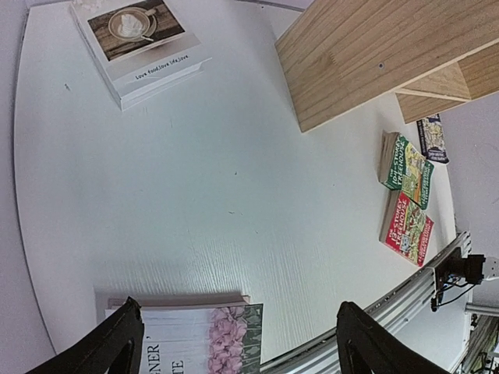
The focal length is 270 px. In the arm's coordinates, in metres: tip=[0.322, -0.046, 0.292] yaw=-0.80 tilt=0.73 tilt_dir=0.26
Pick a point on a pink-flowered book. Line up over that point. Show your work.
Pink-flowered book: at (195, 339)
Where the gripper would land: (159, 253)
Gap right in the picture ≈ 0.040 m
Gap up in the picture ≈ -0.117 m
Picture right, in the arm's axes = (cos(yaw), sin(yaw)) = (cos(-0.80), sin(-0.80)) = (0.697, -0.717)
Picture up, in the arm's axes = (-sin(yaw), cos(yaw)) = (0.717, 0.697)
Move = gap right * picture right + gap up * picture up = 0.040 * (0.697, -0.717) + (-0.117) * (0.717, 0.697) = (-0.056, -0.110) m
Goal = tip + move = (0.322, -0.046) + (-0.056, -0.110) = (0.266, -0.156) m
Distance to move = sqrt((-0.056)^2 + (-0.110)^2) = 0.123 m
Already lined up (within 0.02 m)? 0.123 >= 0.02, so no
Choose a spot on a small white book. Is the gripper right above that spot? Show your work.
Small white book: at (144, 48)
Where the gripper would land: (159, 253)
Gap right in the picture ≈ -0.052 m
Gap up in the picture ≈ 0.295 m
Picture right, in the arm's axes = (cos(yaw), sin(yaw)) = (cos(-0.80), sin(-0.80)) = (0.697, -0.717)
Picture up, in the arm's axes = (-sin(yaw), cos(yaw)) = (0.717, 0.697)
Move = gap right * picture right + gap up * picture up = -0.052 * (0.697, -0.717) + 0.295 * (0.717, 0.697) = (0.175, 0.243) m
Goal = tip + move = (0.322, -0.046) + (0.175, 0.243) = (0.497, 0.197) m
Distance to move = sqrt(0.175^2 + 0.243^2) = 0.299 m
Lined up (within 0.02 m)? 0.299 >= 0.02, so no
